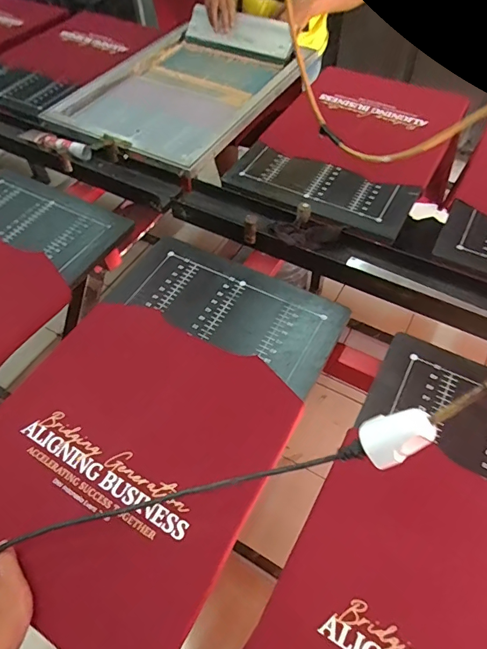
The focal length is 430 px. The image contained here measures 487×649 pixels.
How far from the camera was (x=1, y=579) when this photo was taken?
0.499 m

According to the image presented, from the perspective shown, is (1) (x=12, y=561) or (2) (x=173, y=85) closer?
(1) (x=12, y=561)

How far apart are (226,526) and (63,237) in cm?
64.0

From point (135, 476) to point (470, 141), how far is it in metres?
1.304

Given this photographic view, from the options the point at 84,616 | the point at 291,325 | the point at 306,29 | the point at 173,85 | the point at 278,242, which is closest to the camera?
the point at 84,616

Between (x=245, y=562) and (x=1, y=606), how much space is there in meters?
0.905

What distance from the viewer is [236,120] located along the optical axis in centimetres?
108.8

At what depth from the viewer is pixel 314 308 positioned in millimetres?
762

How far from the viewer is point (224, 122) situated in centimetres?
116.6

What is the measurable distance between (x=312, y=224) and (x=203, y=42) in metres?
0.942

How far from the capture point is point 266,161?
1001mm

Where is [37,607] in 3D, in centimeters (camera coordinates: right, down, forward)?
(-24.0, 33.1, 50.2)

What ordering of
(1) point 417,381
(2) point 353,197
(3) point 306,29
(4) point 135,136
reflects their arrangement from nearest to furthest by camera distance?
(1) point 417,381, (2) point 353,197, (4) point 135,136, (3) point 306,29

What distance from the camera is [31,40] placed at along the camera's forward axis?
1.541 m

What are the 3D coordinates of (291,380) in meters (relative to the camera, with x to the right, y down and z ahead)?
(0.075, 0.087, 0.667)

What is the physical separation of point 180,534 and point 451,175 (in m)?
1.321

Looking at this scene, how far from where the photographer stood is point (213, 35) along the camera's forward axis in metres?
1.376

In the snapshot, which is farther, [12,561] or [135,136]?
[135,136]

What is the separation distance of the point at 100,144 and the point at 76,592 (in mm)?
906

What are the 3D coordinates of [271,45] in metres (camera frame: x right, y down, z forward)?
(0.094, -0.932, 1.438)

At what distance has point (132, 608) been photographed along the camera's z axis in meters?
0.504

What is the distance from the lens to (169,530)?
0.549 metres

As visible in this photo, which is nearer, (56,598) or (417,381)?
(56,598)
